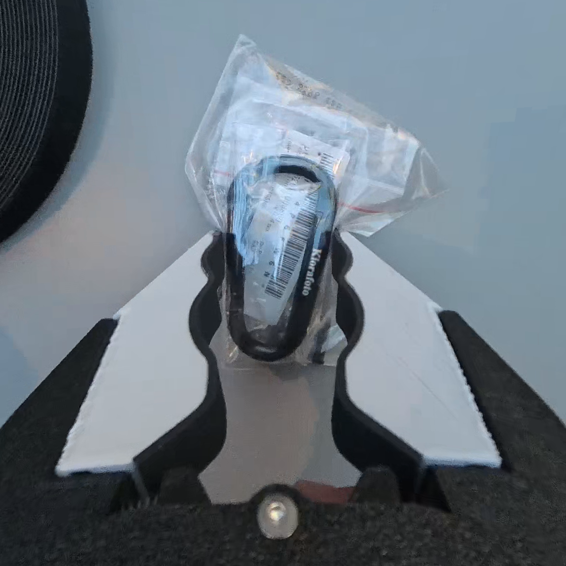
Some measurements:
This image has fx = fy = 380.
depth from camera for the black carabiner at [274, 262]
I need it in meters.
0.136 m
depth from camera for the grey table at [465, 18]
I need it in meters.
0.138 m
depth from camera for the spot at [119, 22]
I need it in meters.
0.143 m
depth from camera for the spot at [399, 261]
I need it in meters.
0.158 m
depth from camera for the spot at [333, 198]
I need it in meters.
0.136 m
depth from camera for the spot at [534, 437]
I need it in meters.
0.067 m
